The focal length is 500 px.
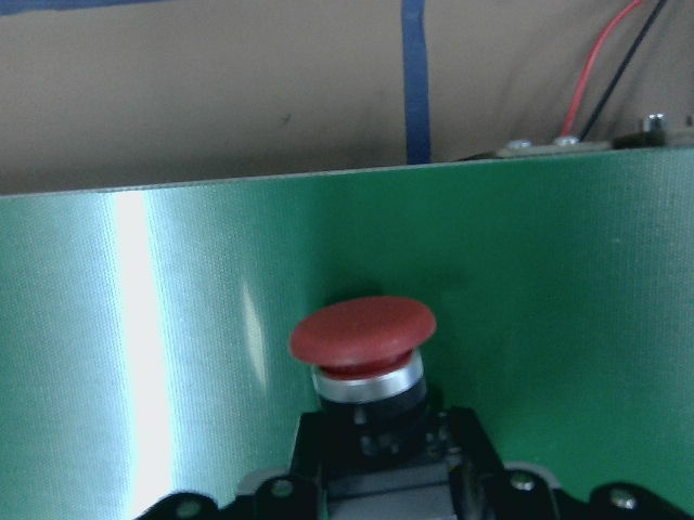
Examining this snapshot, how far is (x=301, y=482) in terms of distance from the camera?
11.3cm

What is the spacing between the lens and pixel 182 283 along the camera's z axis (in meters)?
0.156

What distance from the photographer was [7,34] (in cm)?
21.3

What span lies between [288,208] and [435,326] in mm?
56

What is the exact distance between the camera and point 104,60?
21.4 cm

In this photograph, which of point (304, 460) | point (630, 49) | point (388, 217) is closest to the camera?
point (304, 460)

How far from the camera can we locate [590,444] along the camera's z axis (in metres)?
0.161

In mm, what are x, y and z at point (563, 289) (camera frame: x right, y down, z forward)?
(66, 9, 154)

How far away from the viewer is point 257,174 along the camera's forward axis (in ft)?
0.722

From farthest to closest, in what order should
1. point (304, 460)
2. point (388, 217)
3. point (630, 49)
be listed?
point (630, 49) > point (388, 217) > point (304, 460)

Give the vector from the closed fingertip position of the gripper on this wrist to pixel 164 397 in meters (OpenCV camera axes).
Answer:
(-0.071, -0.014, 0.001)

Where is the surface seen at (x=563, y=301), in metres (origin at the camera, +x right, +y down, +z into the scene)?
(0.066, 0.013, 0.155)

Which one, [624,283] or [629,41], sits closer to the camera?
[624,283]

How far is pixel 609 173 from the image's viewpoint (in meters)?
0.148

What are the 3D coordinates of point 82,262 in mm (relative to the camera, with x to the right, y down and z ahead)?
(-82, 1, 156)

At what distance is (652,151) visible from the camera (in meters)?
0.147

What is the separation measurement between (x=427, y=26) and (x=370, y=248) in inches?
4.41

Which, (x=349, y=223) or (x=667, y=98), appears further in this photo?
(x=667, y=98)

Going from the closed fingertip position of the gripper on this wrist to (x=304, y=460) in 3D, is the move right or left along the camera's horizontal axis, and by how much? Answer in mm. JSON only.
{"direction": "left", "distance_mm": 23}

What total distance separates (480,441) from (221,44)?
0.182 m

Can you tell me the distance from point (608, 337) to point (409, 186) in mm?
78

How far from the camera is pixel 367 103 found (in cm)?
21.4

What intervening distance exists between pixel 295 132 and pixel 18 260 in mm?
114

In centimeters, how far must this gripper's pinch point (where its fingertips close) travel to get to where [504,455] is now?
3.9

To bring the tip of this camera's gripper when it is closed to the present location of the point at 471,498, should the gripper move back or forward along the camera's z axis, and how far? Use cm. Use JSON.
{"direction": "back", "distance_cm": 3.8}

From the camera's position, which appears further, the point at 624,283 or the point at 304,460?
the point at 624,283

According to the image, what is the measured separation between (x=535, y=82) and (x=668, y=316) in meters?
0.110
